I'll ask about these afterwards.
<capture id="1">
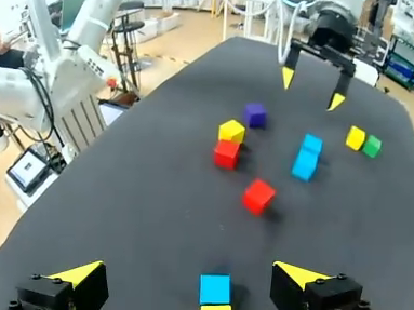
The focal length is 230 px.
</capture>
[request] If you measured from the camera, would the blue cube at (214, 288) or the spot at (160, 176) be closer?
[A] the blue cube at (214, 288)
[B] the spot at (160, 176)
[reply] [A] the blue cube at (214, 288)
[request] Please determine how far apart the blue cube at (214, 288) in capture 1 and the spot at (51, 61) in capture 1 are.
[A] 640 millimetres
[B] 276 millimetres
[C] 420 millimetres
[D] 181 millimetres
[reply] [A] 640 millimetres
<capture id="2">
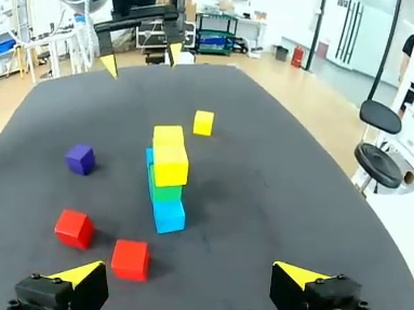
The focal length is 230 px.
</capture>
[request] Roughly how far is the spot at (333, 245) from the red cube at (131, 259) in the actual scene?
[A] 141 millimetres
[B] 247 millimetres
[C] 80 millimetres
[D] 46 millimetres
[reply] [B] 247 millimetres
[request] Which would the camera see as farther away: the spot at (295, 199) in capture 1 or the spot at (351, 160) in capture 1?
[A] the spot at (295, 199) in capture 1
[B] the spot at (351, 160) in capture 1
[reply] [B] the spot at (351, 160) in capture 1
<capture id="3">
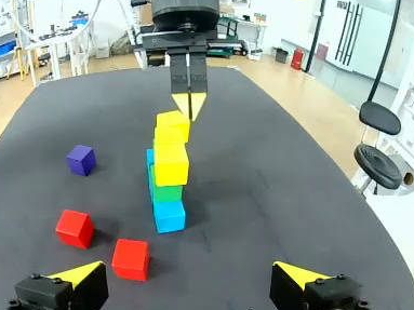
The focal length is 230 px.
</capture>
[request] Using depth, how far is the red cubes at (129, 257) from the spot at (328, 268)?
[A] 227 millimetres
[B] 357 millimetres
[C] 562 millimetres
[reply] [A] 227 millimetres
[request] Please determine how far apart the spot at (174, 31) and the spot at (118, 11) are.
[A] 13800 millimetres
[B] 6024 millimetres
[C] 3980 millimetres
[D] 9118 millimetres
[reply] [C] 3980 millimetres
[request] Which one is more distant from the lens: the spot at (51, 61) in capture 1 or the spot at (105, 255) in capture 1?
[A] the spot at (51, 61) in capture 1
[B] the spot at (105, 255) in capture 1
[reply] [A] the spot at (51, 61) in capture 1
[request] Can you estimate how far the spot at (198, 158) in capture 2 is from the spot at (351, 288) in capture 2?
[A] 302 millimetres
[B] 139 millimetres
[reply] [A] 302 millimetres
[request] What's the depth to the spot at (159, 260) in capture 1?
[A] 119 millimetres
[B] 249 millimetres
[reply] [B] 249 millimetres
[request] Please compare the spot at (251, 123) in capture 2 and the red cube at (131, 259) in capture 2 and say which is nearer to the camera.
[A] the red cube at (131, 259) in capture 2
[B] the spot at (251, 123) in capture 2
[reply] [A] the red cube at (131, 259) in capture 2
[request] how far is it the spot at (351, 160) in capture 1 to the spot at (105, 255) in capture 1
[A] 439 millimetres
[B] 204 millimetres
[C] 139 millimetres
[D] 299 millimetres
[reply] [A] 439 millimetres
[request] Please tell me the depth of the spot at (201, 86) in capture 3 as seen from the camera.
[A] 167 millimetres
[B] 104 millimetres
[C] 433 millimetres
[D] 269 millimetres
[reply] [D] 269 millimetres
